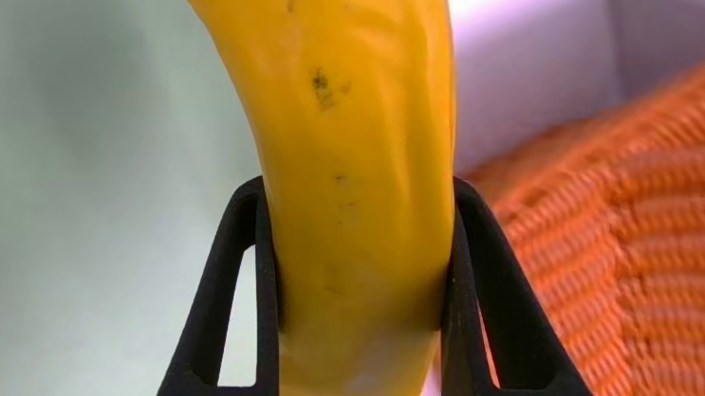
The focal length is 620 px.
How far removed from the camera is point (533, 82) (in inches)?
12.51

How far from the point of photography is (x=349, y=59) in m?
0.080

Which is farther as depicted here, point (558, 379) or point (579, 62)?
point (579, 62)

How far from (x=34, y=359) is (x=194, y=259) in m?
0.068

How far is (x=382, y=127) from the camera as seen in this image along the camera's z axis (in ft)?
0.280

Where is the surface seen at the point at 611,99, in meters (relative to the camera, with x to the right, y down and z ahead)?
(0.139, -0.053, 0.350)

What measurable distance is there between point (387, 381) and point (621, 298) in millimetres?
293

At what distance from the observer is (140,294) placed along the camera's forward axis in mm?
228

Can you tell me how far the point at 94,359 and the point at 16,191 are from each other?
0.070 meters

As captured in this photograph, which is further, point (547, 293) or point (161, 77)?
point (547, 293)

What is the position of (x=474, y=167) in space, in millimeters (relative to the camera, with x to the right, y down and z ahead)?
(58, -15, 307)

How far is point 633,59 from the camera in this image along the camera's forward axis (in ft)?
1.116

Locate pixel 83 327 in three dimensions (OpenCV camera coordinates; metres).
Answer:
(-0.100, 0.048, 0.218)

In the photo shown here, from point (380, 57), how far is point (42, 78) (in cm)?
16.1

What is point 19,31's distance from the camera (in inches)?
7.58

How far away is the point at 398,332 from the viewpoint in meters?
0.108

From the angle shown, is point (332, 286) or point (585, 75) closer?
point (332, 286)

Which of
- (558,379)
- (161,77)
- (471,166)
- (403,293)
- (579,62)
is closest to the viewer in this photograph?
(558,379)

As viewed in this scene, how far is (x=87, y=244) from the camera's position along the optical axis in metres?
0.215

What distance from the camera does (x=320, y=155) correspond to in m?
0.087

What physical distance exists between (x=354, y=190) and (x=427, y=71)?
0.019 meters

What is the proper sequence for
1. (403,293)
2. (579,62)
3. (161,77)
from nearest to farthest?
(403,293), (161,77), (579,62)
